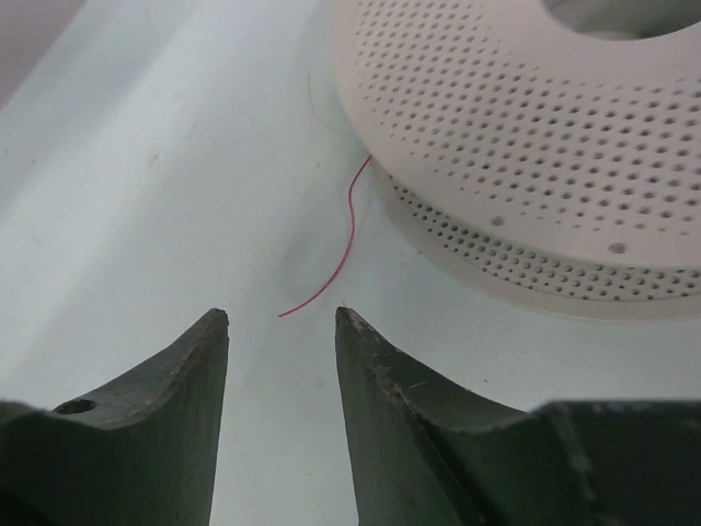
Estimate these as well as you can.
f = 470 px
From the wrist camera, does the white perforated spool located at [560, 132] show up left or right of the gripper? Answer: Right
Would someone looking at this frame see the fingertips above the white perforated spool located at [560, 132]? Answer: No
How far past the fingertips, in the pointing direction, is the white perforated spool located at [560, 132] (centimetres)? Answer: About 3.5cm
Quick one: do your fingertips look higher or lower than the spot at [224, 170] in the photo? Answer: Lower
